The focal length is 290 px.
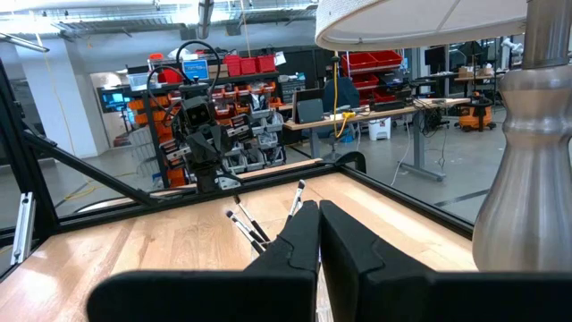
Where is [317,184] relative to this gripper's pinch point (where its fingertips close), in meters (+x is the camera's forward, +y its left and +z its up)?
(0.640, -0.068, -0.038)

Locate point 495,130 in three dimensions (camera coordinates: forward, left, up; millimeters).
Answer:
(4291, -3105, 483)

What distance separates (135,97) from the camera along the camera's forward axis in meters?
2.526

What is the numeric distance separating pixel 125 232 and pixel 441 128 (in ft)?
16.254

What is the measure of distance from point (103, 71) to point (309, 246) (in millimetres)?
5740

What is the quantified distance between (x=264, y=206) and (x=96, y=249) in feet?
1.115

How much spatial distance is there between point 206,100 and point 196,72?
5.441 feet

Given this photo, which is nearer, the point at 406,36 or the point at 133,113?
the point at 406,36

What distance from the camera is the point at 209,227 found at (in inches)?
23.02

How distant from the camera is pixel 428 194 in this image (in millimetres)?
2524

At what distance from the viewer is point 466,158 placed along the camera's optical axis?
3.277 meters

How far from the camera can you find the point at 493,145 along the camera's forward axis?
361.6cm

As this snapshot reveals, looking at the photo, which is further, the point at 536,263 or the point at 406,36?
the point at 406,36

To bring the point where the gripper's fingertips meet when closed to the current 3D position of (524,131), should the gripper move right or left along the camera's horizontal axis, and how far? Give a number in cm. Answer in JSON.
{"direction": "right", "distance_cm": 12.8}

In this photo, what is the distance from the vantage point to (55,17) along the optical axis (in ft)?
12.862

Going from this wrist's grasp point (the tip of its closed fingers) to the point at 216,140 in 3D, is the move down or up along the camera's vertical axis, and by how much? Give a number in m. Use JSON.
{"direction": "up", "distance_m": 0.060}

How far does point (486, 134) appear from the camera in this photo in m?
4.152

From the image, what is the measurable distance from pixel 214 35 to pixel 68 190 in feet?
10.581

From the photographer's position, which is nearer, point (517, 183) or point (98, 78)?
point (517, 183)

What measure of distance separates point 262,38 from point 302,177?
4807mm

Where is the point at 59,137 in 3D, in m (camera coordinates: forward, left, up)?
(4.588, 3.635, 0.402)

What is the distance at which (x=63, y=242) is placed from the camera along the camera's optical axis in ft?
1.969

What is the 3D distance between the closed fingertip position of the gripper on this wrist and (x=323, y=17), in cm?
9.7

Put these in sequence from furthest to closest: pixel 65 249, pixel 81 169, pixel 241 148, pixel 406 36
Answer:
pixel 241 148 > pixel 81 169 > pixel 65 249 > pixel 406 36

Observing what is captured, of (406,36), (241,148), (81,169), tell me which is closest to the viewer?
(406,36)

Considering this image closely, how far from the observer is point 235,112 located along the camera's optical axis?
7.384 ft

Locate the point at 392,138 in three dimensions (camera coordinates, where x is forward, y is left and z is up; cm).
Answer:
(456.9, -166.3, 38.3)
